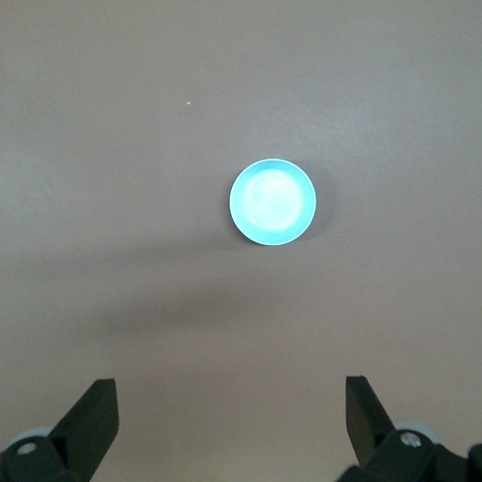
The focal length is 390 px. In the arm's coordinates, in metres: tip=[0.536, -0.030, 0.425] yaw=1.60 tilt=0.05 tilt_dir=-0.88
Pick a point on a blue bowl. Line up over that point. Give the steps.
Blue bowl: at (271, 203)
Where the gripper would land: (257, 243)
Error right in the image ~ 0.021 m
Error up in the image ~ 0.056 m
Image right, in the arm's axes = (cos(yaw), sin(yaw)) = (cos(1.60), sin(1.60)) = (-0.029, 1.000)
Image up, in the arm's axes = (-sin(yaw), cos(yaw)) = (-1.000, -0.029)
Move = error right * image right + error up * image up = 0.021 * (-0.029, 1.000) + 0.056 * (-1.000, -0.029) = (-0.057, 0.019) m
New position = tip + move = (0.536, -0.030) + (-0.057, 0.019) = (0.479, -0.011) m
Distance to move = sqrt((-0.057)**2 + 0.019**2) = 0.060 m
Lined up already (within 0.02 m)? 0.060 >= 0.02, so no
